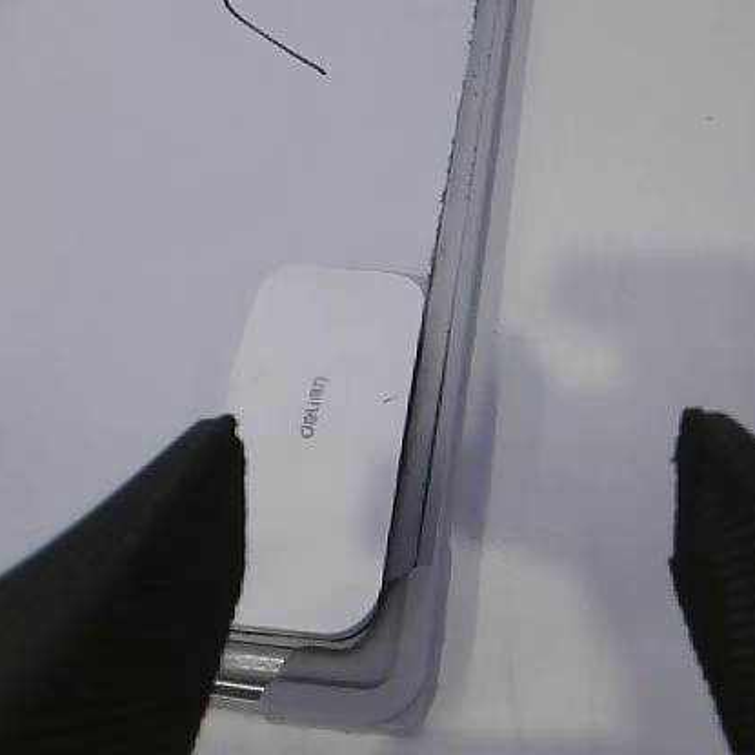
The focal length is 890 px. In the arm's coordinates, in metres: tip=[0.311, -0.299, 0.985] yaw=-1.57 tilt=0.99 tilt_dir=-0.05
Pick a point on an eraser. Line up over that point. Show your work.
Eraser: at (322, 446)
Where the gripper would land: (404, 681)
Gap right in the picture: about -0.029 m
Gap up in the picture: about 0.066 m
Picture right, in the arm's axes = (cos(yaw), sin(yaw)) = (cos(-1.57), sin(-1.57)) = (0.001, -1.000)
Picture up, in the arm's axes = (-sin(yaw), cos(yaw)) = (1.000, 0.001)
Move = gap right * picture right + gap up * picture up = -0.029 * (0.001, -1.000) + 0.066 * (1.000, 0.001) = (0.066, 0.029) m
Target = tip + move = (0.311, -0.299) + (0.066, 0.029) = (0.377, -0.270) m
Distance to move = sqrt(0.066^2 + 0.029^2) = 0.072 m
Lined up before the move (within 0.02 m)? 0.072 >= 0.02, so no
